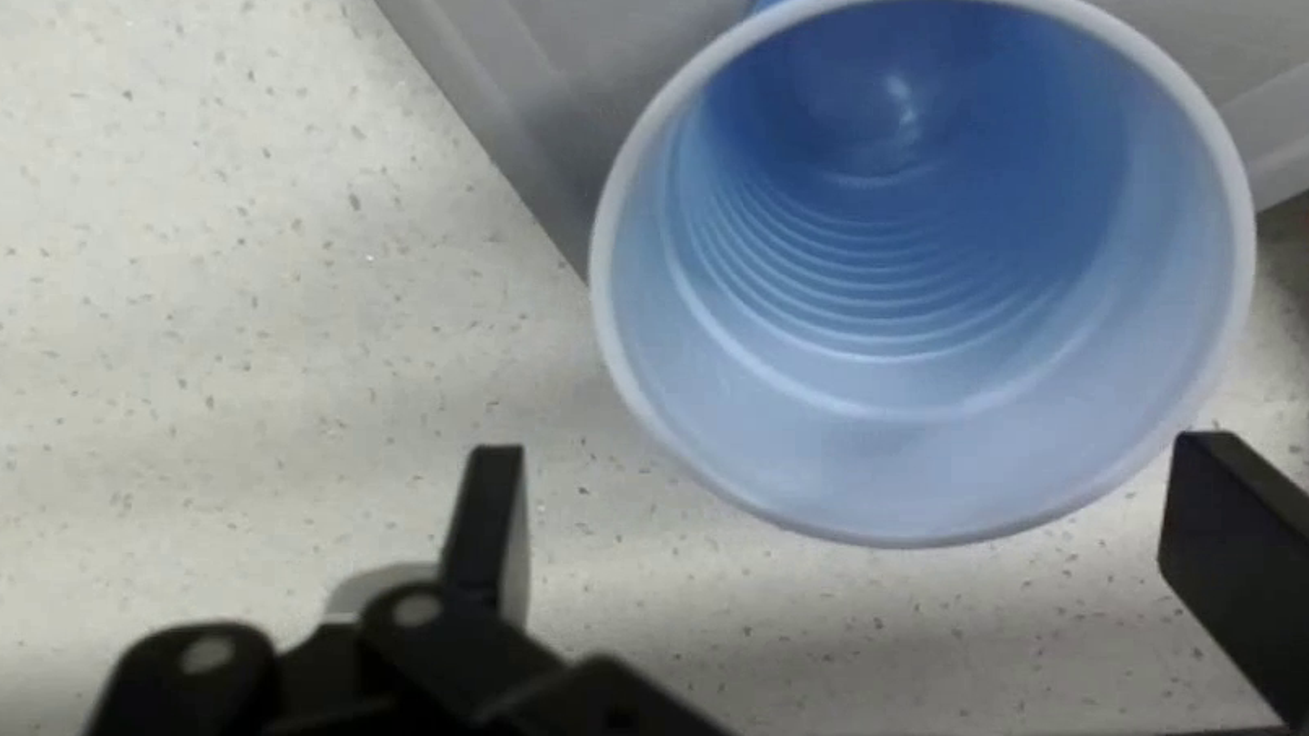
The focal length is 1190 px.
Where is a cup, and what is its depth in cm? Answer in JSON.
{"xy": [924, 333], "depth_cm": 23.3}
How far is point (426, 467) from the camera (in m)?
0.353
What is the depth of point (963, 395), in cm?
21.5
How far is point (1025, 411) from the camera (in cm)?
20.5
